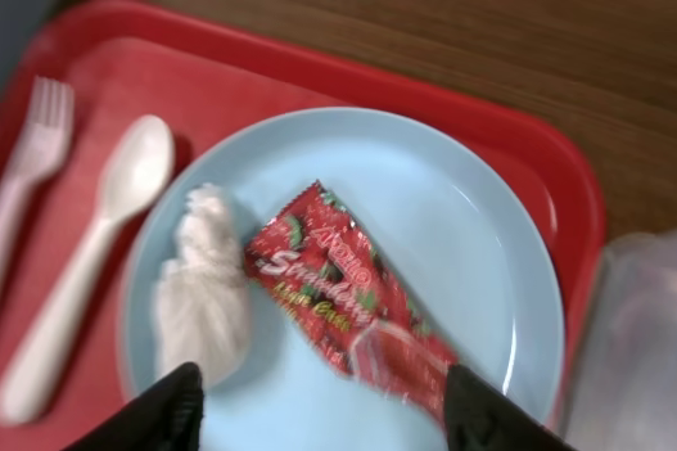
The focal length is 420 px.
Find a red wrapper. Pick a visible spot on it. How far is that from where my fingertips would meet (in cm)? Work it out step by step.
Where the fingertips would meet: at (321, 383), depth: about 9.5 cm
Red wrapper: at (339, 302), depth: about 18.4 cm
Ahead = object depth - fingertip depth = 18.4 - 9.5 = 8.9 cm
Right of the fingertips: about 0.8 cm
Down from the fingertips: about -0.3 cm
Total distance = sqrt(ahead^2 + right^2 + down^2) = sqrt(8.9^2 + 0.8^2 + (-0.3)^2) = 8.9 cm
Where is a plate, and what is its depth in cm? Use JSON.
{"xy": [468, 231], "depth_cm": 18.8}
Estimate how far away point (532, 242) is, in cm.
17.5
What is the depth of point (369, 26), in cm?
22.8
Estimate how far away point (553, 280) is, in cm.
17.0
